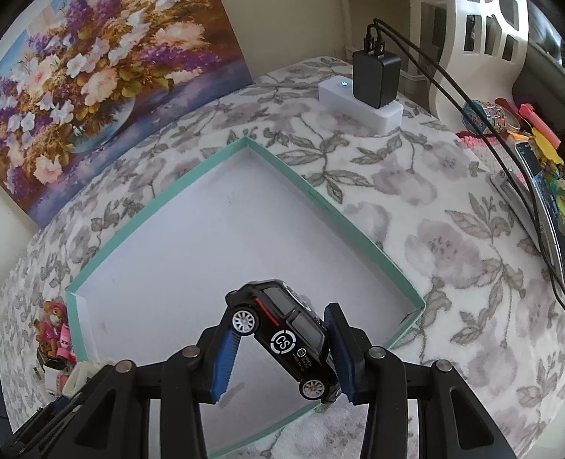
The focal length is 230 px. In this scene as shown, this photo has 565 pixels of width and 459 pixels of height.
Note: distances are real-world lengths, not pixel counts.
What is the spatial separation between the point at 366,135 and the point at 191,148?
23.5 centimetres

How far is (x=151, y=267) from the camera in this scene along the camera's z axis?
0.213 meters

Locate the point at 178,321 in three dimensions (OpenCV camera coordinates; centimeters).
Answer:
(-9.3, 8.0, 18.1)

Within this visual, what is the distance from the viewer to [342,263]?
180 mm

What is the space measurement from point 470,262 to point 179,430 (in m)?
0.231

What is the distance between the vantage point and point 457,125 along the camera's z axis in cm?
26.2

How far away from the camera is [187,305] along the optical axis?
0.612 feet

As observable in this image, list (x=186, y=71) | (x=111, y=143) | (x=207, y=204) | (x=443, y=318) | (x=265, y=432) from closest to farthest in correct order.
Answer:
(x=265, y=432)
(x=443, y=318)
(x=207, y=204)
(x=186, y=71)
(x=111, y=143)

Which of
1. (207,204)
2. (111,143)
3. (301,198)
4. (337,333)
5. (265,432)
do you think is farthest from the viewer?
(111,143)

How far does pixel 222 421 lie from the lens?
133 millimetres

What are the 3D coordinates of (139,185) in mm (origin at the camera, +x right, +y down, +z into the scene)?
(-207, -67, 290)

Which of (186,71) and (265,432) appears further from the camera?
(186,71)

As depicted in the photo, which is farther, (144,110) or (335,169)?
(144,110)

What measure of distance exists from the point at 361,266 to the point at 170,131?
0.367 meters

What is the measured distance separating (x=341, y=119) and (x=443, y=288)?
230 mm

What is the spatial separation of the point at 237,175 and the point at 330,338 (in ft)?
0.651

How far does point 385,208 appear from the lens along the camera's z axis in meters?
0.200

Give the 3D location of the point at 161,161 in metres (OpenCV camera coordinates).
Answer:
(-0.178, -0.103, 0.303)

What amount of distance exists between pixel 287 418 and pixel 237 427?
49 mm

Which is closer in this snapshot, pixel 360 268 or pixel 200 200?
pixel 360 268

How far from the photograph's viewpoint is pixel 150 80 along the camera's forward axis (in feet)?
0.953

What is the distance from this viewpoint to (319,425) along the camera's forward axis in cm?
12.4

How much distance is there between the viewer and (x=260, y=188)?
9.17 inches
